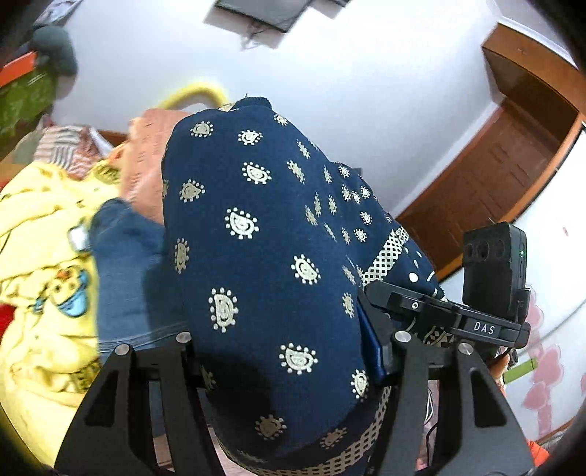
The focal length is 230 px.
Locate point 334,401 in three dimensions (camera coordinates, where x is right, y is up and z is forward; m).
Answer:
(0.015, -0.060, 0.063)

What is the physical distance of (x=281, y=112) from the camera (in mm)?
1220

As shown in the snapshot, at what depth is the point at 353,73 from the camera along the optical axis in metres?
1.073

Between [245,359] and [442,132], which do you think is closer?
[245,359]

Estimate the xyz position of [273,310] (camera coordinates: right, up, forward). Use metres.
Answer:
(-0.007, -0.025, 0.073)

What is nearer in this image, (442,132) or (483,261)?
(483,261)

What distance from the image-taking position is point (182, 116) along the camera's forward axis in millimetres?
443

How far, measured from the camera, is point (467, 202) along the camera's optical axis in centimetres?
159.4

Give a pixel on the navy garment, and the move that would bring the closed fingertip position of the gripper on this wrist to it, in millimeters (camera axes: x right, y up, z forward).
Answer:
[264, 256], offset (-11, 27, -48)

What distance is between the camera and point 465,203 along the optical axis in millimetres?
1615

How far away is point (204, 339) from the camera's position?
0.225ft

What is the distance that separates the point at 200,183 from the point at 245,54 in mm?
1229

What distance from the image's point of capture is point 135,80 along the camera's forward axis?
0.759 metres

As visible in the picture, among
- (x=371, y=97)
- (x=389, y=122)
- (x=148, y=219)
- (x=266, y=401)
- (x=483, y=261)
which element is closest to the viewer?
(x=266, y=401)

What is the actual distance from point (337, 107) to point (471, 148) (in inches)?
58.58

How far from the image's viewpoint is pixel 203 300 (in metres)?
0.073

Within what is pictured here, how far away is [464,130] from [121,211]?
2.573 m

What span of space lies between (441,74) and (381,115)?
66.7 centimetres
